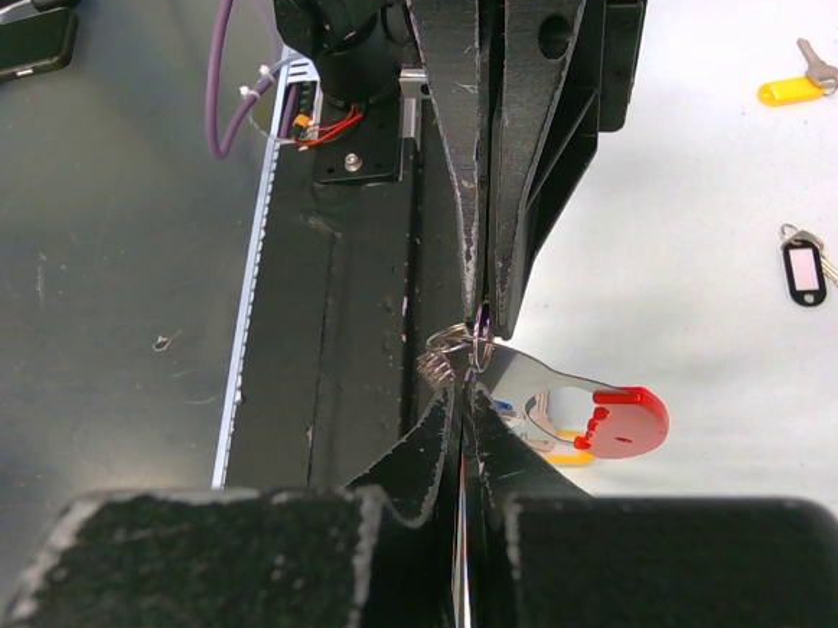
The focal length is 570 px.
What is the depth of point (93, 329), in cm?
43.4
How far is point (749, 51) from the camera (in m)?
0.44
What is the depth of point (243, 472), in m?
0.37
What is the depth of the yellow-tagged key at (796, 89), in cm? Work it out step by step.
True span ≈ 4.3 cm
Edges: (759, 97), (817, 86)
Span in the image = √((817 - 759)² + (97 - 86)²) = 59 px
Distance from the camera = focal length × true span / span in the image = 570 × 4.3 / 59 = 41.5 cm
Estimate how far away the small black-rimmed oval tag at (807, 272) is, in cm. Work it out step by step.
True span ≈ 2.3 cm
Edges: (786, 276), (822, 270)
Span in the image = √((822 - 786)² + (276 - 270)²) = 36 px
Distance from the camera = focal length × true span / span in the image = 570 × 2.3 / 36 = 36.4 cm
